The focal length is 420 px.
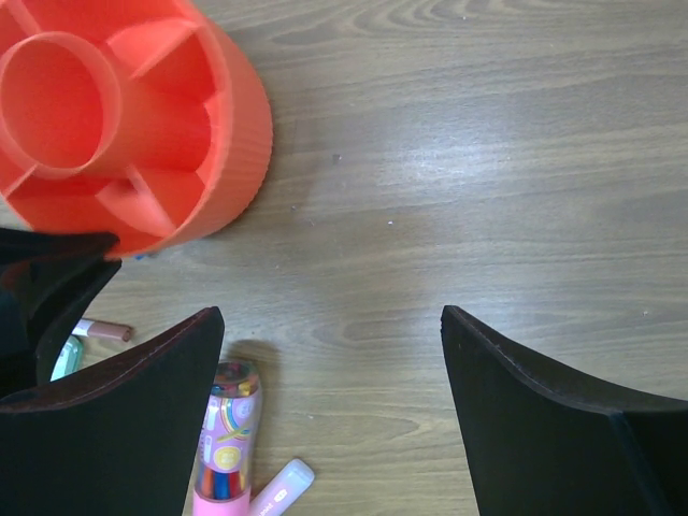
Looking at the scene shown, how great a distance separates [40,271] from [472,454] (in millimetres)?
181

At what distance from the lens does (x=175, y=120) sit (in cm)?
23.7

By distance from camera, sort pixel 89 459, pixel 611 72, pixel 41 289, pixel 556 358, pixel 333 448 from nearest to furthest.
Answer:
pixel 89 459 → pixel 41 289 → pixel 611 72 → pixel 556 358 → pixel 333 448

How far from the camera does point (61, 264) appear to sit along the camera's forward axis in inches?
7.53

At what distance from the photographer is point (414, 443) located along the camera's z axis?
0.319m

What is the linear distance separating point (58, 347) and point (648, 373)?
0.357 metres

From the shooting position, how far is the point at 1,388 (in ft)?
0.489

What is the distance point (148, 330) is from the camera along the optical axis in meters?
0.336

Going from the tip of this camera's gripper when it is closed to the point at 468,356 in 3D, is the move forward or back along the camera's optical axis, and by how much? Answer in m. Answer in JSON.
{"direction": "back", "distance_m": 0.032}

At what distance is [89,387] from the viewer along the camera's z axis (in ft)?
0.264

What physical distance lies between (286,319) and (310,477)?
12.5 cm

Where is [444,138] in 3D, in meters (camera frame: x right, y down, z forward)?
(0.066, -0.083, 0.286)

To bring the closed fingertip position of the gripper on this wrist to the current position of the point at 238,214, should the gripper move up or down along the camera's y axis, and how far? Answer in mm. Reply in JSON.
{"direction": "up", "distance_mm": 50}

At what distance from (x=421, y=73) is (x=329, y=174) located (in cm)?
9.2

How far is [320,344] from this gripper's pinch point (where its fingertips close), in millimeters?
175

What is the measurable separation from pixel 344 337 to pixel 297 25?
0.730 ft

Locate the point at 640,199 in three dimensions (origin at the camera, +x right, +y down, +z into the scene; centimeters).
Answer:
(19.3, -4.0, 27.4)

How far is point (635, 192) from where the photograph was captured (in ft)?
0.900

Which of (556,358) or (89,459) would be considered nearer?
(89,459)

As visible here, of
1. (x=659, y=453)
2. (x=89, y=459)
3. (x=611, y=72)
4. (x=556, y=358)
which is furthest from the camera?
(x=556, y=358)

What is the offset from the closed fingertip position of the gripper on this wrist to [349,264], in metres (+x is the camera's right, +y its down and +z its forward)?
(0.008, -0.016, 0.157)

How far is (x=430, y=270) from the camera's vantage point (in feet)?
0.982

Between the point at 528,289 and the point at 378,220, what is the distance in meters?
0.114

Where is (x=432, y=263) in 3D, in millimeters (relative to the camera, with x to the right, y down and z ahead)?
(60, 3, 298)

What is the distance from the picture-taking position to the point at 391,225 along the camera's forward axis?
29.9 cm

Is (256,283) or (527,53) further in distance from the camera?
(256,283)
